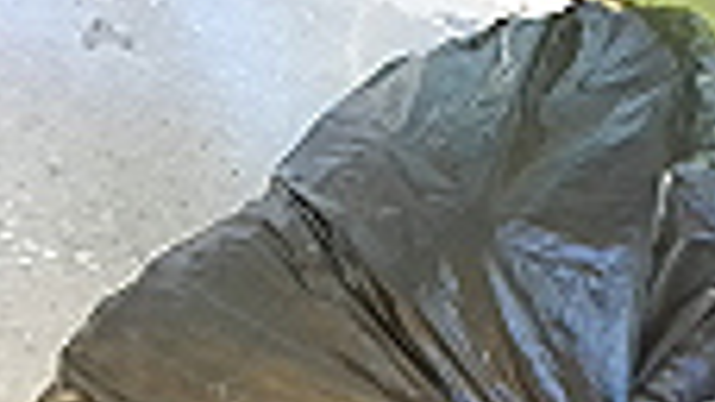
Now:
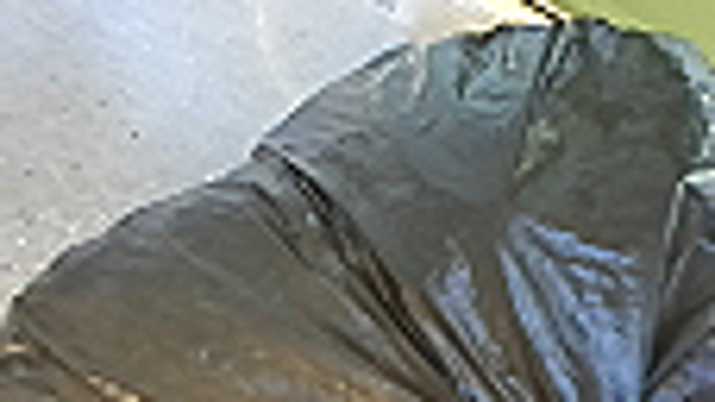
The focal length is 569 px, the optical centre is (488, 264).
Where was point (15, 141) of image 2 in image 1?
[131, 183]
